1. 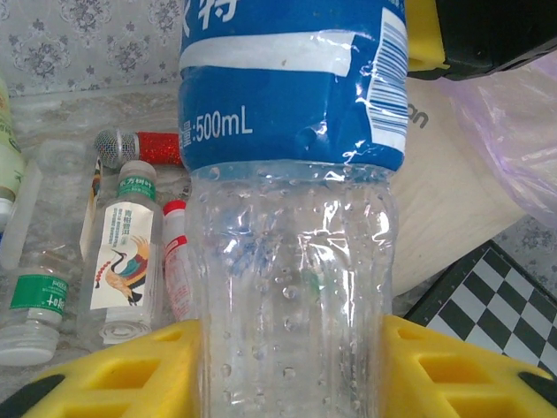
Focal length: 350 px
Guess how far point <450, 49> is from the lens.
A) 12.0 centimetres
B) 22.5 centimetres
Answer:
A
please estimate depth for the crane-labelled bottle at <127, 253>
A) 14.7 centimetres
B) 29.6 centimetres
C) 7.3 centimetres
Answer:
B
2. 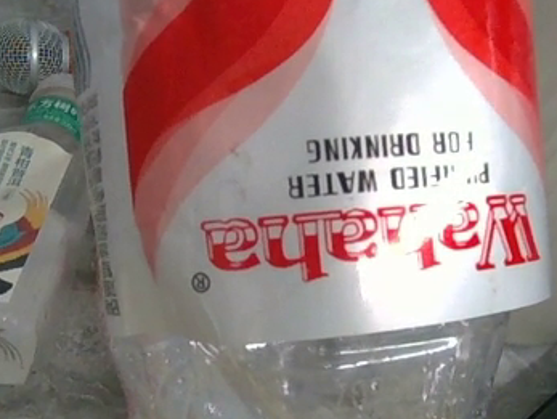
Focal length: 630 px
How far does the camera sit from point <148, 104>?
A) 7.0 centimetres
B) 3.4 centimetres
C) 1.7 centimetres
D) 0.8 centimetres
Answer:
A
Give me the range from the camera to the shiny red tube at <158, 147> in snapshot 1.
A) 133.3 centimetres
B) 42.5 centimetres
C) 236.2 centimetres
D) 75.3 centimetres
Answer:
B
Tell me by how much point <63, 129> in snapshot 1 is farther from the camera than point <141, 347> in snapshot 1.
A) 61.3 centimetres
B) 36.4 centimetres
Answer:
B
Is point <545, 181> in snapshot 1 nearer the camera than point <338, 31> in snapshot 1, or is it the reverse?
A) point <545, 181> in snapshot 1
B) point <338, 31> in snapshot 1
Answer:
B
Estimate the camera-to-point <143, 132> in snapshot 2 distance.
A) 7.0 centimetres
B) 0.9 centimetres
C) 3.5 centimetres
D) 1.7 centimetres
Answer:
A
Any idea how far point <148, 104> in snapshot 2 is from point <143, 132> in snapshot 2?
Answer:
0.3 centimetres
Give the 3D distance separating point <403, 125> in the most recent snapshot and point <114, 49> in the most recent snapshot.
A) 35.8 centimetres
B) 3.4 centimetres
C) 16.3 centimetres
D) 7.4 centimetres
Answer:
B
